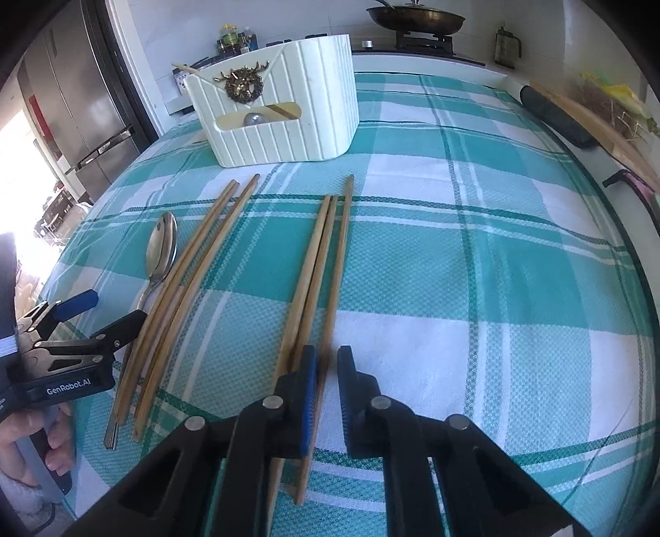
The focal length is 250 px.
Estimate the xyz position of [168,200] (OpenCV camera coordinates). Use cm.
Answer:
(-18.9, -10.1, 24.8)

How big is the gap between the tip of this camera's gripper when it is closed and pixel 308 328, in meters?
0.018

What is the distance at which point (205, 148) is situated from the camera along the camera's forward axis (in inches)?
12.43

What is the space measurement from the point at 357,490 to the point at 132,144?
116.6cm

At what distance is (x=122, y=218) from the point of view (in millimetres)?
259

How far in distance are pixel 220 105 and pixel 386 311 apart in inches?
9.40

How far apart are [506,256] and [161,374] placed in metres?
0.244

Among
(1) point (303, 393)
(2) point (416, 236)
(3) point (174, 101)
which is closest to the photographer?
(1) point (303, 393)

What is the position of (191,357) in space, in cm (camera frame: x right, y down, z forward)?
(-8.3, 4.4, 13.6)

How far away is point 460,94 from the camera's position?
13.35 inches

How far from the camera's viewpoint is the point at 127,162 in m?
0.749

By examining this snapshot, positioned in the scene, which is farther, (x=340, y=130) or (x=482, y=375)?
(x=340, y=130)

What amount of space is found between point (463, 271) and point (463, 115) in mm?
307

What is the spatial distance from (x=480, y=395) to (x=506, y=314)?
0.171 feet

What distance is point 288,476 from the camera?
0.096 metres

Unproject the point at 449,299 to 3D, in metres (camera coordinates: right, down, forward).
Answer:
(0.071, 0.008, 0.134)

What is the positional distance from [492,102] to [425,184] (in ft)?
1.274

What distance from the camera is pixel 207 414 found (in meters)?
0.116

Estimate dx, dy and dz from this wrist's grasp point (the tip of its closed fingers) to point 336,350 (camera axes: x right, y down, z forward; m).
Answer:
(0.004, -0.002, 0.000)

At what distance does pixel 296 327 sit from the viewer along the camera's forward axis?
13.7 cm

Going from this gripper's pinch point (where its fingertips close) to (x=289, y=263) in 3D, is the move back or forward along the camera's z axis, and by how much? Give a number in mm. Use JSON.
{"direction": "forward", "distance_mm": 36}

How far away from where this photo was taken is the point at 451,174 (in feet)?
0.641

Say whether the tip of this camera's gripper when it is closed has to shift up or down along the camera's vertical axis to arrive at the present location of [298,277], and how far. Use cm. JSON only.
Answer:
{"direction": "up", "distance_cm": 4.2}

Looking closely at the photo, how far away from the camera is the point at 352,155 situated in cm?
23.0

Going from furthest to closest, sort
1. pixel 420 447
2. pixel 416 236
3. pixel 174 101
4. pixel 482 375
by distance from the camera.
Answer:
pixel 174 101, pixel 416 236, pixel 482 375, pixel 420 447

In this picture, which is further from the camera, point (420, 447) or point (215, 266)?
point (215, 266)

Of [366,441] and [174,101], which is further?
[174,101]
